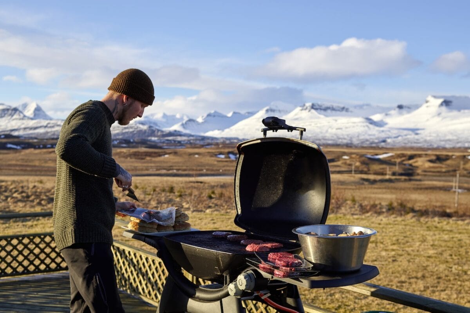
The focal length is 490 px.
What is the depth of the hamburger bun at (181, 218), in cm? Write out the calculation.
Opposite edges: (175, 218), (189, 217)
Actual size ~ 10.3 cm
Size in the image = sqrt((189 - 175)**2 + (218 - 217)**2) = 14 px
Depth = focal length * actual size / size in the image = 490 * 10.3 / 14 = 360.5 cm
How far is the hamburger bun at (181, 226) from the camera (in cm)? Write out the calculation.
Opposite edges: (172, 227), (190, 225)
Actual size ~ 12.6 cm
Size in the image = sqrt((190 - 172)**2 + (227 - 225)**2) = 18 px
Depth = focal length * actual size / size in the image = 490 * 12.6 / 18 = 343.0 cm
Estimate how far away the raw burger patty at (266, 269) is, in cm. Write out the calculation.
Opposite edges: (258, 265), (273, 272)
Actual size ~ 7.5 cm
Size in the image = sqrt((273 - 258)**2 + (272 - 265)**2) = 17 px
Depth = focal length * actual size / size in the image = 490 * 7.5 / 17 = 216.2 cm
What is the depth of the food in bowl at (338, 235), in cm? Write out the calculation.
Opposite edges: (306, 234), (363, 233)
Actual size ~ 26.9 cm
Size in the image = sqrt((363 - 306)**2 + (234 - 233)**2) = 57 px
Depth = focal length * actual size / size in the image = 490 * 26.9 / 57 = 231.2 cm
